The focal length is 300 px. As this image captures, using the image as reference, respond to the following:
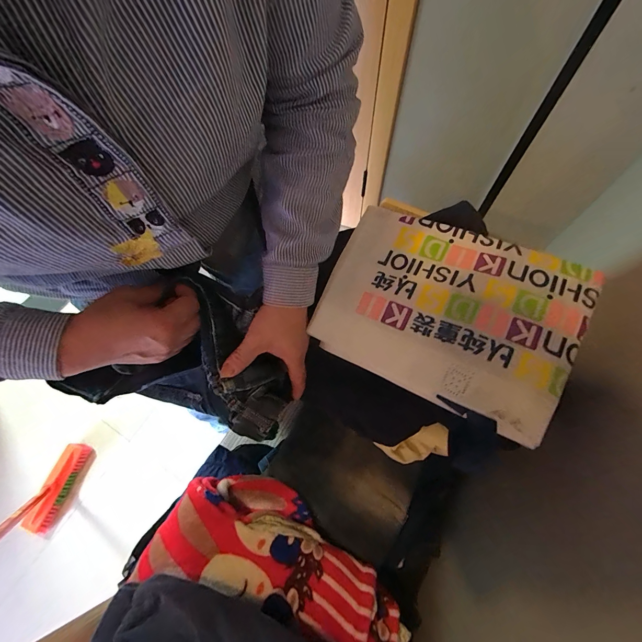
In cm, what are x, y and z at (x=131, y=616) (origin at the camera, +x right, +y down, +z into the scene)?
(-19.3, 30.0, 30.9)

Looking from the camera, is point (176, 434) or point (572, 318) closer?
point (572, 318)

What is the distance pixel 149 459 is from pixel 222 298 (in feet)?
3.050

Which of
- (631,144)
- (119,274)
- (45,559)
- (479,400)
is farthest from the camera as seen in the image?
(45,559)

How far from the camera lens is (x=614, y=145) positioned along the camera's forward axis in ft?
1.681

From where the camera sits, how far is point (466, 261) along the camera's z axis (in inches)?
13.26

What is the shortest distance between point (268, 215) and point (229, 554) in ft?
1.271

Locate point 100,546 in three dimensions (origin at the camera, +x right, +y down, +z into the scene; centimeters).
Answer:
(-62.1, 63.5, 85.7)

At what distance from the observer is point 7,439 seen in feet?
3.443

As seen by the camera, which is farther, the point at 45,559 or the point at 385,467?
the point at 45,559

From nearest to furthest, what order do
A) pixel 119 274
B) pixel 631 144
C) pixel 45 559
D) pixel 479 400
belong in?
pixel 479 400 < pixel 119 274 < pixel 631 144 < pixel 45 559

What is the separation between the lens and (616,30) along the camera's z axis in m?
0.451

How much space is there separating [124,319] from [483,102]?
2.708 feet

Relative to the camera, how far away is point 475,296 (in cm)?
31.3

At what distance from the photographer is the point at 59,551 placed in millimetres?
839

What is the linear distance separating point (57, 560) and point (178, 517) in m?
0.815

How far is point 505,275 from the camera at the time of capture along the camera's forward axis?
31.5 cm

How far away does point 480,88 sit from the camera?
2.174ft

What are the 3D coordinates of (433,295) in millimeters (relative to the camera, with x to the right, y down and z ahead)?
(120, -28, 323)

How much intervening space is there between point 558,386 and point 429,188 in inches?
31.56

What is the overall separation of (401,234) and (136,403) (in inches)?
42.28

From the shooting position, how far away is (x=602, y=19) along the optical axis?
401 mm

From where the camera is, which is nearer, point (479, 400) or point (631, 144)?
point (479, 400)
